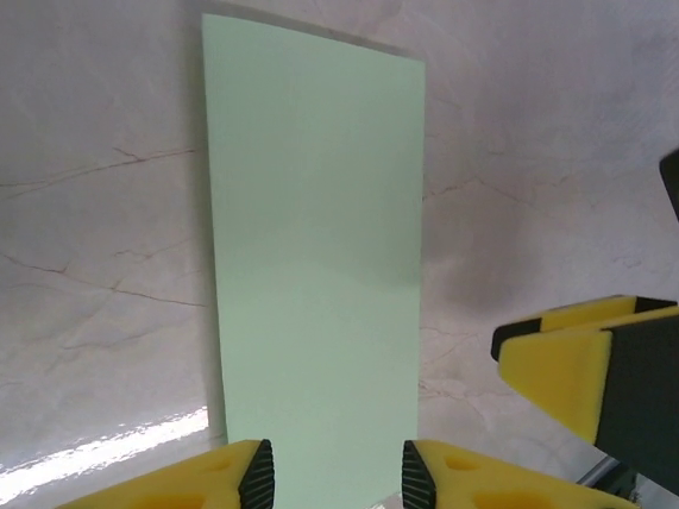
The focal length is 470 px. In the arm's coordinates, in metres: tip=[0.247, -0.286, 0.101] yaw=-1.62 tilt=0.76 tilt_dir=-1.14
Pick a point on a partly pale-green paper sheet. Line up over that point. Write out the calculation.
Partly pale-green paper sheet: pixel (318, 118)
Spot straight below the gripper: (174, 368)
Error right in the picture ≈ 0.059 m
Error up in the picture ≈ 0.088 m
Picture right, in the arm's axes = (cos(yaw), sin(yaw)) = (cos(-1.62), sin(-1.62)) = (-0.049, -0.999)
Picture up, in the arm's axes = (-sin(yaw), cos(yaw)) = (0.999, -0.049)
Move = error right × picture right + error up × picture up = 0.059 × (-0.049, -0.999) + 0.088 × (0.999, -0.049) = (0.085, -0.063) m
Goal = tip + move = (0.247, -0.286) + (0.085, -0.063) = (0.332, -0.349) m
Distance to move = √(0.085² + (-0.063)²) = 0.106 m
Lined up before the move (within 0.02 m)? 0.106 ≥ 0.02, so no
